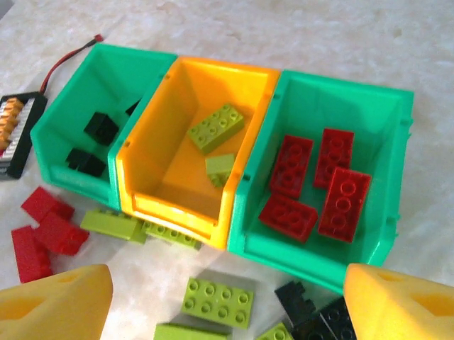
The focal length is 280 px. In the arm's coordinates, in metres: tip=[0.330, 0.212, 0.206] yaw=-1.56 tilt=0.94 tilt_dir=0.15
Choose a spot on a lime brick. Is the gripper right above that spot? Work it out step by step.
Lime brick: at (211, 301)
Spot straight below the gripper: (266, 302)
Offset right in the image ≈ -0.049 m
Offset up in the image ≈ 0.001 m
Image right, in the arm's axes = (cos(yaw), sin(yaw)) = (cos(-1.56), sin(-1.56)) = (0.011, -1.000)
Image up, in the arm's axes = (-sin(yaw), cos(yaw)) = (1.000, 0.011)
Move = offset right * image right + offset up * image up = -0.049 * (0.011, -1.000) + 0.001 * (1.000, 0.011) = (0.000, 0.049) m
Goal = tip + move = (0.330, 0.212) + (0.000, 0.049) = (0.330, 0.261) m
Distance to move = sqrt(0.000^2 + 0.049^2) = 0.049 m
Lined up (within 0.02 m)? 0.049 >= 0.02, so no
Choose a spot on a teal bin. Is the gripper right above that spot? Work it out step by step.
Teal bin: at (309, 103)
Spot straight below the gripper: (266, 302)
Offset right in the image ≈ 0.061 m
Offset up in the image ≈ 0.187 m
Image right, in the arm's axes = (cos(yaw), sin(yaw)) = (cos(-1.56), sin(-1.56)) = (0.011, -1.000)
Image up, in the arm's axes = (-sin(yaw), cos(yaw)) = (1.000, 0.011)
Move = offset right * image right + offset up * image up = 0.061 * (0.011, -1.000) + 0.187 * (1.000, 0.011) = (0.188, -0.059) m
Goal = tip + move = (0.330, 0.212) + (0.188, -0.059) = (0.518, 0.153) m
Distance to move = sqrt(0.188^2 + (-0.059)^2) = 0.197 m
Lined up (within 0.02 m)? 0.197 >= 0.02, so no
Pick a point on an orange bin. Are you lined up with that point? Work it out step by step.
Orange bin: at (167, 190)
Spot straight below the gripper: (266, 302)
Offset right in the image ≈ -0.107 m
Offset up in the image ≈ 0.120 m
Image right, in the arm's axes = (cos(yaw), sin(yaw)) = (cos(-1.56), sin(-1.56)) = (0.011, -1.000)
Image up, in the arm's axes = (-sin(yaw), cos(yaw)) = (1.000, 0.011)
Move = offset right * image right + offset up * image up = -0.107 * (0.011, -1.000) + 0.120 * (1.000, 0.011) = (0.119, 0.108) m
Goal = tip + move = (0.330, 0.212) + (0.119, 0.108) = (0.449, 0.320) m
Distance to move = sqrt(0.119^2 + 0.108^2) = 0.161 m
Lined up (within 0.02 m)? 0.161 >= 0.02, so no
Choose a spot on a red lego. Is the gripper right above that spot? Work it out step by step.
Red lego: at (345, 197)
Spot straight below the gripper: (266, 302)
Offset right in the image ≈ 0.080 m
Offset up in the image ≈ 0.085 m
Image right, in the arm's axes = (cos(yaw), sin(yaw)) = (cos(-1.56), sin(-1.56)) = (0.011, -1.000)
Image up, in the arm's axes = (-sin(yaw), cos(yaw)) = (1.000, 0.011)
Move = offset right * image right + offset up * image up = 0.080 * (0.011, -1.000) + 0.085 * (1.000, 0.011) = (0.086, -0.079) m
Goal = tip + move = (0.330, 0.212) + (0.086, -0.079) = (0.416, 0.133) m
Distance to move = sqrt(0.086^2 + (-0.079)^2) = 0.117 m
Lined up (within 0.02 m)? 0.117 >= 0.02, so no
